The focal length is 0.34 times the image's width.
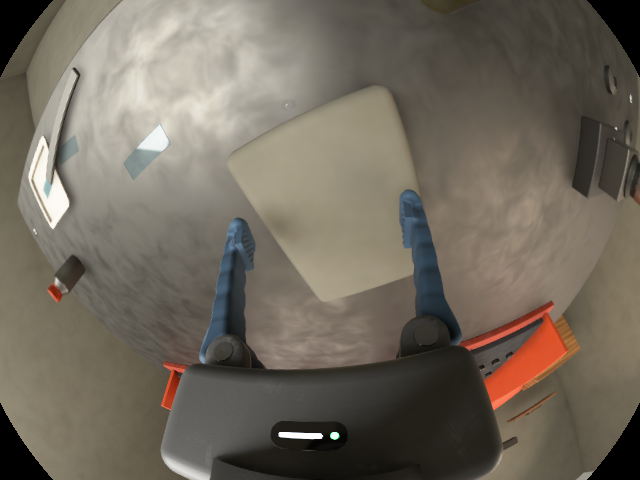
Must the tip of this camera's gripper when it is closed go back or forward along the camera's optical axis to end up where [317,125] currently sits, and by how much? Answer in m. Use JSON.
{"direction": "back", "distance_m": 0.022}

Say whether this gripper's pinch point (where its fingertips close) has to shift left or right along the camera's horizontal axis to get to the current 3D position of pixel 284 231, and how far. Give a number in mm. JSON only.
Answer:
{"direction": "left", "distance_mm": 38}

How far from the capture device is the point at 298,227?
0.690 feet

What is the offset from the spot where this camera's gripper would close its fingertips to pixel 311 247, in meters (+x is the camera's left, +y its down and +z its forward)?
(0.012, 0.025, 0.049)

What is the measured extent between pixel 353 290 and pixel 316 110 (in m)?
0.207

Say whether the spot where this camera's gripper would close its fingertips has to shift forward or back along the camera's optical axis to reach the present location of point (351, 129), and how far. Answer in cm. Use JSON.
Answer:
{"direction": "back", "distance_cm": 2.1}

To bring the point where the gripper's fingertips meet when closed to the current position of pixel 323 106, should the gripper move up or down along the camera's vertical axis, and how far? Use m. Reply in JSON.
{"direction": "up", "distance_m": 0.088}

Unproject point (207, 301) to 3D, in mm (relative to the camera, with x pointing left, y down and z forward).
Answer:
(193, 106, 327)

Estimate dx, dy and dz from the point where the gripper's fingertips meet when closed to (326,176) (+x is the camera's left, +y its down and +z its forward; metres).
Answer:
(-0.003, -0.037, 0.004)

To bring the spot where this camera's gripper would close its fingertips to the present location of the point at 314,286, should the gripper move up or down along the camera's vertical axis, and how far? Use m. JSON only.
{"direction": "down", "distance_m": 0.074}

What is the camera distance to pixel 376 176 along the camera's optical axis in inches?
7.03

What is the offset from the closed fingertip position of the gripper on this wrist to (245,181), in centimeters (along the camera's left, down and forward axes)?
(7.0, -3.5, 0.5)

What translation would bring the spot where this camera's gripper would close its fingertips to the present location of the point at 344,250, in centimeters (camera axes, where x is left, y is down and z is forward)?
(-2.3, 2.8, 5.1)

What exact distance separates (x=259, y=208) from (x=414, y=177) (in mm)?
148

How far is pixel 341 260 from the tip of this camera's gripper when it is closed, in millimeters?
74

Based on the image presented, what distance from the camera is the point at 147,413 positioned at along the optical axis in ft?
4.106

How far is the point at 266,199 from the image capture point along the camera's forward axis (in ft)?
0.631

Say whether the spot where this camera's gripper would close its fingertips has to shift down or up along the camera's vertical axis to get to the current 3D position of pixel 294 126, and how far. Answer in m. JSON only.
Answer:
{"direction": "up", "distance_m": 0.073}

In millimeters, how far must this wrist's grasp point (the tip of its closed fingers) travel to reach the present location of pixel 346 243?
56

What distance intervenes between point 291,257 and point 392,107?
0.178 metres
